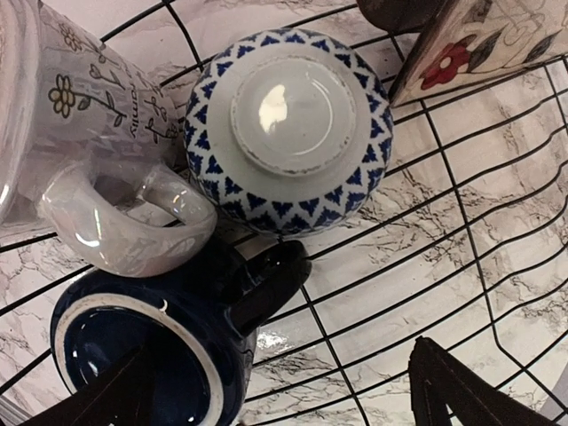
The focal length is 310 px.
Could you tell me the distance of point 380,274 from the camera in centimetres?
19.9

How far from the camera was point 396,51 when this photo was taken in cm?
18.3

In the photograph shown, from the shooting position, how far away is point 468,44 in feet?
0.403

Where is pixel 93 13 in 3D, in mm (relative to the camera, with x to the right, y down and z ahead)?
(-148, -159, 181)

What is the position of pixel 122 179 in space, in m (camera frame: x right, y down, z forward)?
(-0.061, -0.012, 0.110)

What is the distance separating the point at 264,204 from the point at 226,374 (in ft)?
0.227

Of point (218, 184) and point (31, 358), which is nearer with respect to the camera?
point (218, 184)

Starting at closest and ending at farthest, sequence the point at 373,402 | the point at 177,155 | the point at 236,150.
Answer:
the point at 236,150 → the point at 177,155 → the point at 373,402

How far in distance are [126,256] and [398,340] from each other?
202 mm

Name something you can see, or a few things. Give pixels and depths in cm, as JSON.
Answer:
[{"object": "white flowered mug", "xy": [81, 116], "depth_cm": 7.3}, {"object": "dark blue mug", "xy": [181, 380], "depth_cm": 9.0}, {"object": "square patterned plate", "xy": [479, 40], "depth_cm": 12.0}, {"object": "upturned blue-and-white bowl", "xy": [288, 133], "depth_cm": 11.3}]

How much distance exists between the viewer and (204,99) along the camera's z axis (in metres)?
0.125

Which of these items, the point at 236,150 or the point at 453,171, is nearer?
the point at 236,150

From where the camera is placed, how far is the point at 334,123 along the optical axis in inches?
4.37

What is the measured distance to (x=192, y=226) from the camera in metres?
0.107

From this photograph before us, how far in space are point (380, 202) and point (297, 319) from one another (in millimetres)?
97

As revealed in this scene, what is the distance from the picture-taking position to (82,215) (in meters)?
0.072

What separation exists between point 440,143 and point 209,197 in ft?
0.490

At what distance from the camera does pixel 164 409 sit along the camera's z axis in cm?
9.0
